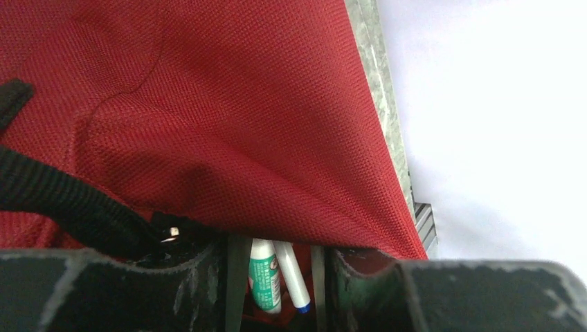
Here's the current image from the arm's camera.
### you're the gripper. is the green-and-white glue stick near (263, 277) less than 3.4 inches from your fingertips? Yes or no?
Yes

